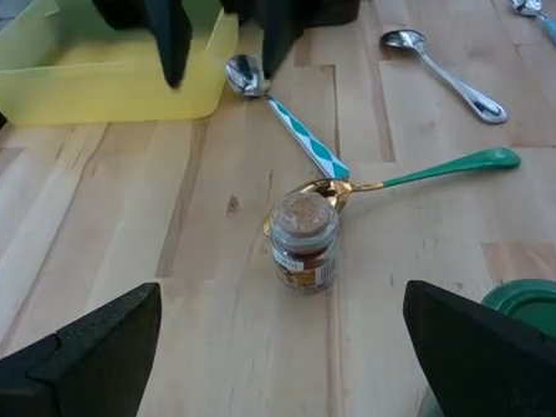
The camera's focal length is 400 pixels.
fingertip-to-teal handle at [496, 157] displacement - Right by 6.8 inches, then up by 0.1 inches, then forward by 7.8 inches
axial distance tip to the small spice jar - 4.5 inches
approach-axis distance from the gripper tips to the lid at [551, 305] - 0.4 inches
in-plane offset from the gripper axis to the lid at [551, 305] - Right by 3.3 inches, then down by 0.4 inches
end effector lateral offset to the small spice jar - Right by 0.8 inches
